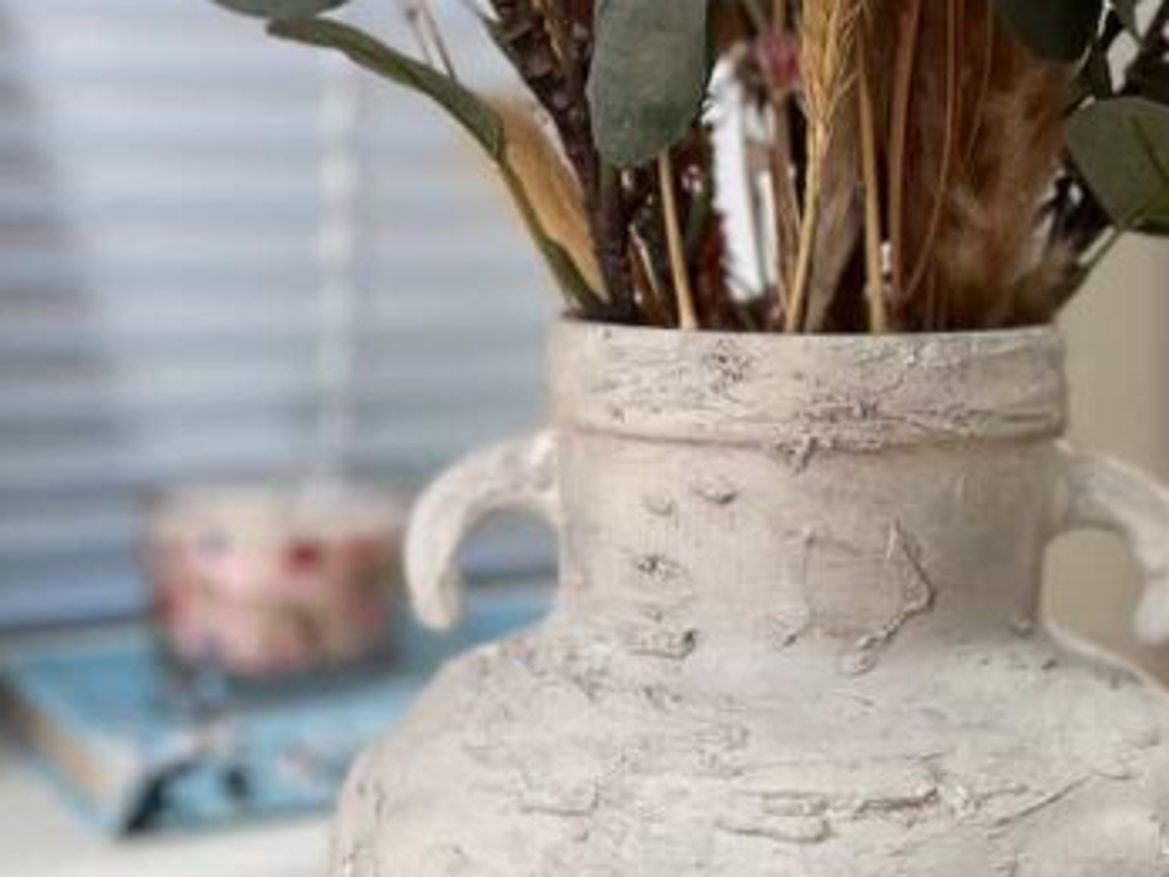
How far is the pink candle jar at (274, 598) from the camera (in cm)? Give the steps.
Opposite edges: (149, 585), (404, 587)
Actual size ≈ 9.3 cm
Apparent size = √((404 - 149)² + (587 - 585)²) = 255 px
Focal length ≈ 2730 px
Depth = focal length × actual size / apparent size = 2730 × 9.3 / 255 = 99.6 cm
